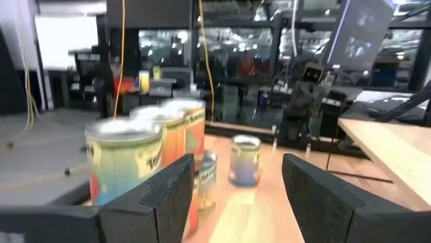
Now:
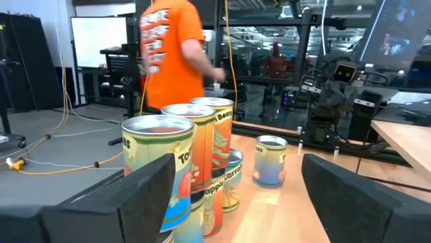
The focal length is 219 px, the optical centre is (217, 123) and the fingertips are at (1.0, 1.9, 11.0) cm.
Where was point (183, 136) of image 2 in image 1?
[151, 141]
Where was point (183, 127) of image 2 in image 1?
[151, 132]
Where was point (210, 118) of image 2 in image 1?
[180, 121]
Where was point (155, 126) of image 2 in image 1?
[121, 132]
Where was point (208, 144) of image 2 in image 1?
[179, 147]
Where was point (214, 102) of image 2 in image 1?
[185, 105]
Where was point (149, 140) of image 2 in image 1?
[114, 146]
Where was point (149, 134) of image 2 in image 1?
[114, 140]
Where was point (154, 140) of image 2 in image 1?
[120, 146]
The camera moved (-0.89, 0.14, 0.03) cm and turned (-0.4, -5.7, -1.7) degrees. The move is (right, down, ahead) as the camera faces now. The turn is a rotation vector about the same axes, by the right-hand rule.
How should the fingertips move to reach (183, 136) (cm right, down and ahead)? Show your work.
In image 1: (151, 141)
Lens distortion: small
Without the rotation = (151, 141) rotated by (0.4, 5.7, 1.7) degrees = (174, 137)
Parallax in x = 174 - 183 = -9 px, too small to triangulate
Depth by eye ~ 19.5 cm
Right of the camera = (x - centre x) * depth / focal length = (183 - 217) * 19.5 / 219 = -3.0 cm
Down from the camera = (y - centre y) * depth / focal length = (136 - 123) * 19.5 / 219 = 1.2 cm
Offset = (right, down, depth) - fingertips = (-3.0, 1.2, 19.5) - (1.0, 1.9, 11.0) = (-4.0, -0.7, 8.5) cm
Between the fingers? no
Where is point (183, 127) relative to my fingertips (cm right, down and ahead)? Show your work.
In image 1: (151, 132)
Lens distortion: small
Without the rotation = (151, 132) rotated by (0.4, 5.7, 1.7) degrees = (174, 129)
Parallax in x = 174 - 183 = -9 px, too small to triangulate
Depth by eye ~ 20.6 cm
Right of the camera = (x - centre x) * depth / focal length = (183 - 217) * 20.6 / 219 = -3.2 cm
Down from the camera = (y - centre y) * depth / focal length = (127 - 123) * 20.6 / 219 = 0.4 cm
Offset = (right, down, depth) - fingertips = (-3.2, 0.4, 20.6) - (1.0, 1.9, 11.0) = (-4.2, -1.5, 9.6) cm
Between the fingers? no
